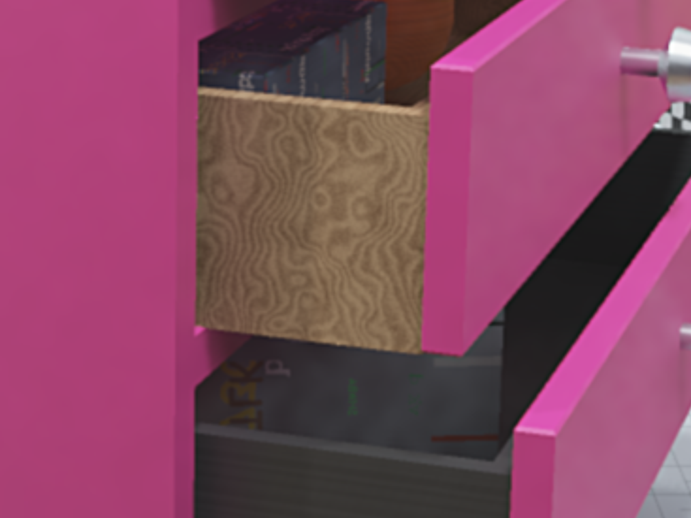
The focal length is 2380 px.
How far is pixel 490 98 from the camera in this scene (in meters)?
0.67

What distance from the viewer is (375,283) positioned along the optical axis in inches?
26.65

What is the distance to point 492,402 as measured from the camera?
0.85 m

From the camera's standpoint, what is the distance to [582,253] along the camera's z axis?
1112mm

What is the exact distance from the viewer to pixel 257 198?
68.1 centimetres

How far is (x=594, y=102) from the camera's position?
0.82 m

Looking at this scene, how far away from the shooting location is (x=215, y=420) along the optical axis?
840mm

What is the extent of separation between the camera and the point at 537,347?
3.261 feet
